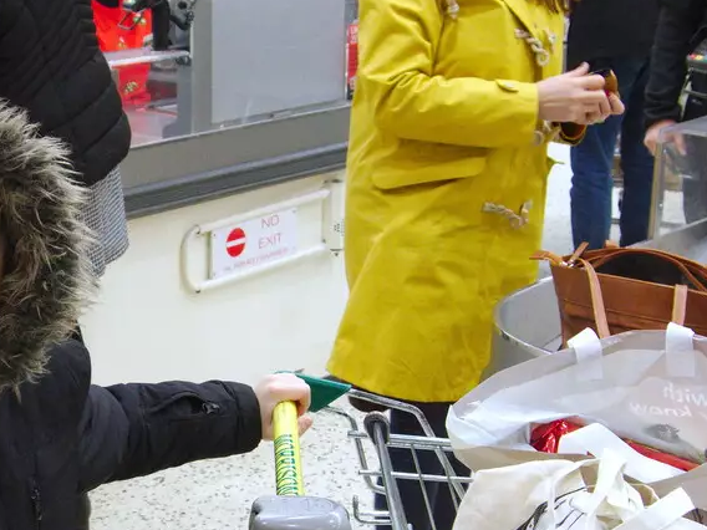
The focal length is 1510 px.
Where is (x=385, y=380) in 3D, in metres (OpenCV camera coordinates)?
(0.05, 0.20, 2.63)

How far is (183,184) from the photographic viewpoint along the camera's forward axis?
3.80m

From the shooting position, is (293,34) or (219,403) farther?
(293,34)

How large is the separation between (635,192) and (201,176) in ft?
6.93

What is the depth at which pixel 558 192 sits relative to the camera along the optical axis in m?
7.04

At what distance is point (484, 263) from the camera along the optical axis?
8.73 feet

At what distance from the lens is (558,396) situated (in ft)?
5.79

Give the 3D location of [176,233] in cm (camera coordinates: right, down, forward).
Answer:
(-46, -8, 388)

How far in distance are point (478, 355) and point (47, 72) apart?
107 cm

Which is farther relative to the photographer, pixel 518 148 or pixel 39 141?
pixel 518 148

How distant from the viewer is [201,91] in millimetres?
3910

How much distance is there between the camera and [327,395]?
1.59m

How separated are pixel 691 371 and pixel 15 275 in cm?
81

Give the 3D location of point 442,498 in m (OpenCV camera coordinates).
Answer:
(0.15, 0.39, 2.57)

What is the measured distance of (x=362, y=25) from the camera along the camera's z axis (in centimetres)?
260

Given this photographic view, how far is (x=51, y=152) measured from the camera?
134 cm

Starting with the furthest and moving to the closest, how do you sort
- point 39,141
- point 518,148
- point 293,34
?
point 293,34 → point 518,148 → point 39,141

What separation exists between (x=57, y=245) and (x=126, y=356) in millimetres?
2488

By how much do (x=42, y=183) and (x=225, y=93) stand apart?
267 centimetres

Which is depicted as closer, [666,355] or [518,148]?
[666,355]

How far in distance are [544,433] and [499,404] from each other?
59 mm

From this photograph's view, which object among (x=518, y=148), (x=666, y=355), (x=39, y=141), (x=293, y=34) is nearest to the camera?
(x=39, y=141)

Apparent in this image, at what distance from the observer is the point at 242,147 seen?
3.96 metres
